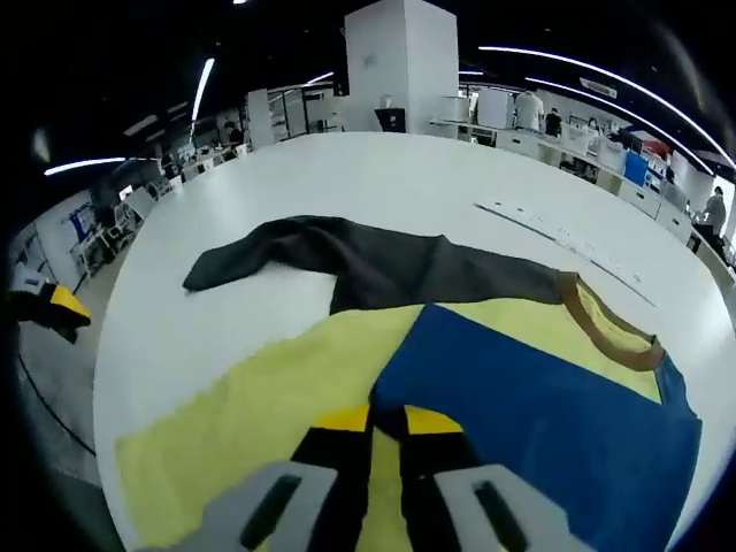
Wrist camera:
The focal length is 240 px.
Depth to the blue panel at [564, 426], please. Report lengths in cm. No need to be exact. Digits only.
9
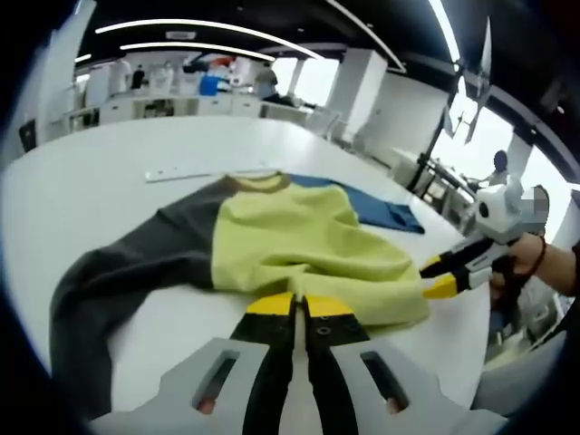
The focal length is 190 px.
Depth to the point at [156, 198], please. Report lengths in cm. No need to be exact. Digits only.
23
